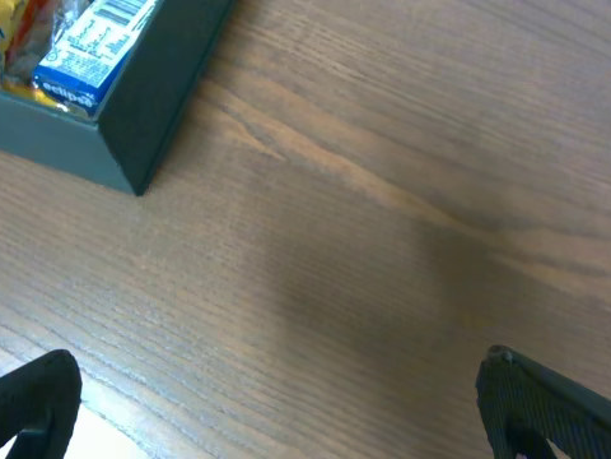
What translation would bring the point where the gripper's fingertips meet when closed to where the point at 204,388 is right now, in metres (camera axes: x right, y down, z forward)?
(-0.046, 0.048, 0.118)

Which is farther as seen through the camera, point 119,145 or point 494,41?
point 494,41

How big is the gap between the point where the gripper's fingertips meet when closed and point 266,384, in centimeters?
13.3

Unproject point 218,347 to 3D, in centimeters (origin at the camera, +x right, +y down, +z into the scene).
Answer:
(-4.7, 6.3, 22.0)

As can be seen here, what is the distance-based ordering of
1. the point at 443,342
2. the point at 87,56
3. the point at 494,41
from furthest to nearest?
the point at 494,41 → the point at 443,342 → the point at 87,56

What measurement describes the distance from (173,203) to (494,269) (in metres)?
0.198

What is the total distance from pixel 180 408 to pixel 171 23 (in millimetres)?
198

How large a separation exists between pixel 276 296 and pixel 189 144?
0.356ft

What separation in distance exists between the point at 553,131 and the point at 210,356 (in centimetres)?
27.5

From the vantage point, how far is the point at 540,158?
29.2 centimetres

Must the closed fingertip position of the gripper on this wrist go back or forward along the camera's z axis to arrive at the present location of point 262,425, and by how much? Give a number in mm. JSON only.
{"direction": "forward", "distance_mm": 117}

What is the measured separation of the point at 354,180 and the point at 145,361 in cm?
16.1

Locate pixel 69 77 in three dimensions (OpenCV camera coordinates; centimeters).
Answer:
(-11.1, -7.2, 18.5)

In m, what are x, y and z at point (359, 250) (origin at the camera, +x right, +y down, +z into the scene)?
(0.032, 0.013, 0.250)

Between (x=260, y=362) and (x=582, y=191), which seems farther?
(x=582, y=191)

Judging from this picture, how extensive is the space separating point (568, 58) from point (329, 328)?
0.914 feet

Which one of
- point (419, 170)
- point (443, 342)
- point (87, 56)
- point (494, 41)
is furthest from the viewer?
point (494, 41)

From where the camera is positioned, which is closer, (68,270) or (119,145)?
(119,145)

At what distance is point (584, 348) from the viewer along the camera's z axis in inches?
10.04

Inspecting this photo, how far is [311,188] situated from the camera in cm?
25.7

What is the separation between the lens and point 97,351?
0.685ft

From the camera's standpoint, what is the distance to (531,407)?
0.259 feet

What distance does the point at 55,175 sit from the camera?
0.764 feet

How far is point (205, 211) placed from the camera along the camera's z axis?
0.242m

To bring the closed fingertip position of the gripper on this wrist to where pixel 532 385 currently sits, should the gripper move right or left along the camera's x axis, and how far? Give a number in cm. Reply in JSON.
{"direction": "right", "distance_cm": 5.0}

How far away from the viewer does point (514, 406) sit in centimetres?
8.4

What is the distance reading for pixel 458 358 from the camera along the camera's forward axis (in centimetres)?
24.0
